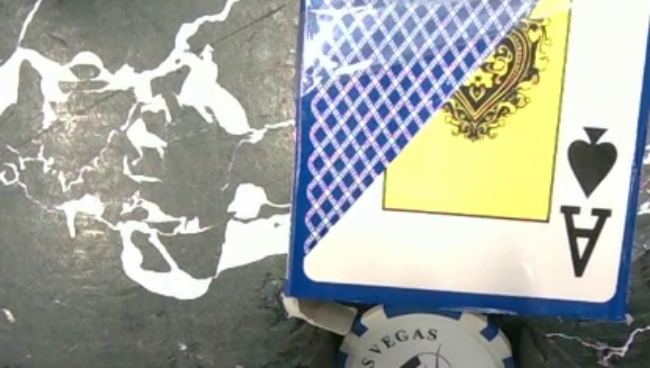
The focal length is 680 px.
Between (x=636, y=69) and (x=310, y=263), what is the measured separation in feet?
0.229

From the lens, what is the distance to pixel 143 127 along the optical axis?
15.4cm

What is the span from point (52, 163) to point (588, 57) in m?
0.113

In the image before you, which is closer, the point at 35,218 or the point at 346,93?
the point at 346,93

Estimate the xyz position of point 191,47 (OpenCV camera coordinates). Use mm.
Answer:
(-27, -28, 151)

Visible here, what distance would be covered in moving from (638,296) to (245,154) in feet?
0.299

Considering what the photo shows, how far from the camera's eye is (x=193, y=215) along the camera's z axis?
153 mm

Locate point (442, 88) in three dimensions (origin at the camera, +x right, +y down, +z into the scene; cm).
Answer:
(2.2, -1.7, 12.4)

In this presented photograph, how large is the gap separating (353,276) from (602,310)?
0.157ft

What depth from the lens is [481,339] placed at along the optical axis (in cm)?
13.1

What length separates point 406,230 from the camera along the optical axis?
126 millimetres

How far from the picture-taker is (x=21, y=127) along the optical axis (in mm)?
157

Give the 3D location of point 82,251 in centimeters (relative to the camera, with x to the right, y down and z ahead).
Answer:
(-5.2, 1.5, 15.7)

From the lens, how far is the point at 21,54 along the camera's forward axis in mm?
157

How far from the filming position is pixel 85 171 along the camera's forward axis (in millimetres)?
156

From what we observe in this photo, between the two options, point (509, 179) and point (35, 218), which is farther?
point (35, 218)

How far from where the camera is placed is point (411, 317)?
133 millimetres

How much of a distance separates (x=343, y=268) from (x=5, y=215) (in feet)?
0.259

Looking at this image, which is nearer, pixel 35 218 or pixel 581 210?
pixel 581 210

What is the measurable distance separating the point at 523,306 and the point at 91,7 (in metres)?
0.108

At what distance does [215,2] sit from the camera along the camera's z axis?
15.0cm
